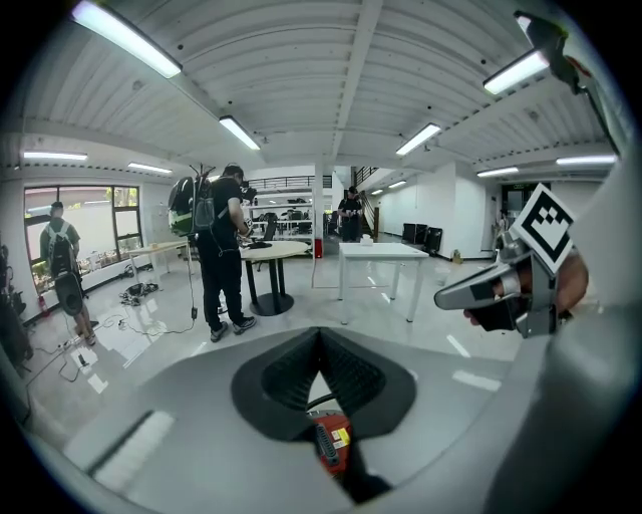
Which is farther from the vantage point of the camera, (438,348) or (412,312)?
(412,312)

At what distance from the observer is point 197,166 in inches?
120.69

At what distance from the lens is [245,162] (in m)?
3.57

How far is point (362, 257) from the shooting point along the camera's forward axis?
1.21 metres

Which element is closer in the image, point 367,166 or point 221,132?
point 221,132

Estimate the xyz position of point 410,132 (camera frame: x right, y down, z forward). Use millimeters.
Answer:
(1758, -2444, 2153)

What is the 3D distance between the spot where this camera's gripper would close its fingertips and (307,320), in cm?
152.2

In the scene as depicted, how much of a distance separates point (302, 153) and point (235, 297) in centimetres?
382.0

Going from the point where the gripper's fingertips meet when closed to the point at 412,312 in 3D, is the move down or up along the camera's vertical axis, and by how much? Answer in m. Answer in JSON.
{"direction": "down", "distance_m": 0.484}

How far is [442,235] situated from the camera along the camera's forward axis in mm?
3689

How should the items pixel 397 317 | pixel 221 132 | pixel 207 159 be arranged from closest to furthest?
pixel 397 317
pixel 221 132
pixel 207 159

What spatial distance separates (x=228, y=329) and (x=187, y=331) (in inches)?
18.44

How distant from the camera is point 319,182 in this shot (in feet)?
12.48

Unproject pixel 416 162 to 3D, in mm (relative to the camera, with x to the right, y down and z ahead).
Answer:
(2861, -2847, 3570)

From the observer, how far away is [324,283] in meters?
2.39

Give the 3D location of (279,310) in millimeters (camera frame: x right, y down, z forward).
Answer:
(-444, 578, 1620)

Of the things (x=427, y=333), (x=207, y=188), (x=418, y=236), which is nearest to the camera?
(x=207, y=188)

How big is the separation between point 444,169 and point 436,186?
571mm

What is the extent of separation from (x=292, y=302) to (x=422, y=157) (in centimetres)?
466.2

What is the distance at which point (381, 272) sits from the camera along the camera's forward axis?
2800mm

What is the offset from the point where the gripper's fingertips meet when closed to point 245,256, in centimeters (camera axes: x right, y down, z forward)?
(-65.1, -7.5, 113.8)

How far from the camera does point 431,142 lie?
7.216 feet

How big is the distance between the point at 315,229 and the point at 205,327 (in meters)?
3.23

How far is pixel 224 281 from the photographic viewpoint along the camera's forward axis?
1.10 meters

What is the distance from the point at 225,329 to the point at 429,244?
522.9 cm

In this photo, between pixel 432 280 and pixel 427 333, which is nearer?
pixel 427 333

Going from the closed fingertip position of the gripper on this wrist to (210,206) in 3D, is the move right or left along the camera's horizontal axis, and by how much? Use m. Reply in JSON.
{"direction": "left", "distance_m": 0.764}
